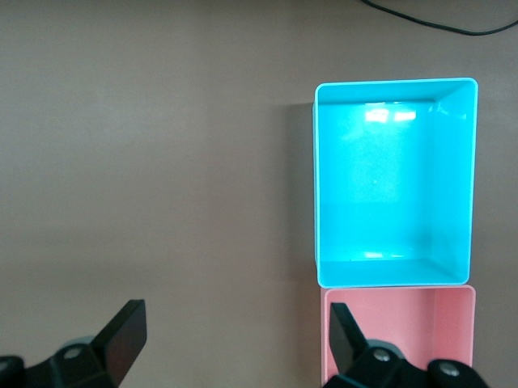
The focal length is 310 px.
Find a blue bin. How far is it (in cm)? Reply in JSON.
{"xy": [394, 141], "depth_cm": 56.5}
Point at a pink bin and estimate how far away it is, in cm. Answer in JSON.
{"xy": [429, 321], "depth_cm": 59.7}
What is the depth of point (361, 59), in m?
0.55
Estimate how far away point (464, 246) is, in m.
0.48
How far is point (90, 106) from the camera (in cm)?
57.9
